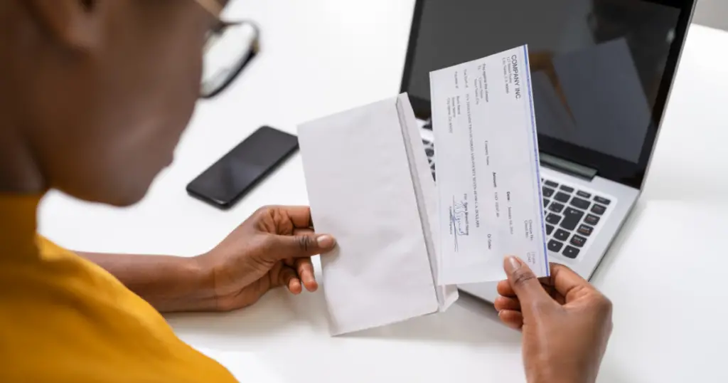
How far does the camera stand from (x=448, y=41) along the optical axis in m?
0.86

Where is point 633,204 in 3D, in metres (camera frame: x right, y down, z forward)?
(0.33, 0.02, 0.79)

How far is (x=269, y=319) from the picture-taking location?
70 cm

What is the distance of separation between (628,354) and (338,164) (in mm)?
354

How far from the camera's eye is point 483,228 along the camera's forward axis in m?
0.63

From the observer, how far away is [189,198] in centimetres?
86

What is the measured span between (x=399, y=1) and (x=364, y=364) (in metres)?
0.86

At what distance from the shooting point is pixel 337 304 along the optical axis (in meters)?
0.69

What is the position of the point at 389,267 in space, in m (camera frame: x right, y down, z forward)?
(0.03, 0.08, 0.69)

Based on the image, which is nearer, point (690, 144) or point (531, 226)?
point (531, 226)

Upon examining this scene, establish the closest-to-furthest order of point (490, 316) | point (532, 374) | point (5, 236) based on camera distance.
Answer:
point (5, 236) → point (532, 374) → point (490, 316)

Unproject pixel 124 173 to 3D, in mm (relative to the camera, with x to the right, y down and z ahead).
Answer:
(-144, -11, 390)

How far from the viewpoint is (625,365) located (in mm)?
631

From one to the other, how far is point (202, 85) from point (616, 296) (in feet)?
1.62

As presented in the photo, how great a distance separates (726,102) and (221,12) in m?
0.88

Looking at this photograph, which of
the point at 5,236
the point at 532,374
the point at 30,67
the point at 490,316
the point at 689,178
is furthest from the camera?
the point at 689,178

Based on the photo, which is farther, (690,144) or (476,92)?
(690,144)

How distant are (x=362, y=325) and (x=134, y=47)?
0.41 metres

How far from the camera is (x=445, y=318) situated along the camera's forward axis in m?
0.69

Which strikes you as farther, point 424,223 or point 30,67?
point 424,223

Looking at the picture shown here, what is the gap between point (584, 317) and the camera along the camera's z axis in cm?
59

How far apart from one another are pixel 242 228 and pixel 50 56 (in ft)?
1.43

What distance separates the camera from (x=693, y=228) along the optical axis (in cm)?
78
